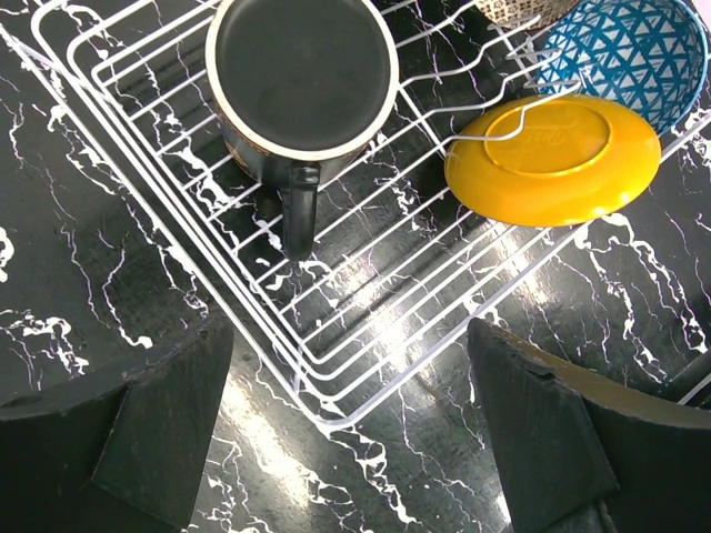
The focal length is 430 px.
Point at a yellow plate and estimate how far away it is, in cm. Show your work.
Pixel: (583, 156)
Opposite edges: (460, 200), (654, 130)
Apparent span = sqrt((654 - 460)^2 + (200 - 130)^2) = 206 px
Physical span ≈ 13.9 cm
Depth = focal length * physical span / apparent span = 430 * 13.9 / 206 = 29.0 cm
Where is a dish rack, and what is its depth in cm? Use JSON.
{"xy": [347, 322], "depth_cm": 36.8}
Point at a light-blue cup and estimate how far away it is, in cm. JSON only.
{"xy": [636, 52], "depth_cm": 31.9}
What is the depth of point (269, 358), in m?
0.354
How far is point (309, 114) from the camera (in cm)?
22.8
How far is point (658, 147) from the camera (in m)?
0.291
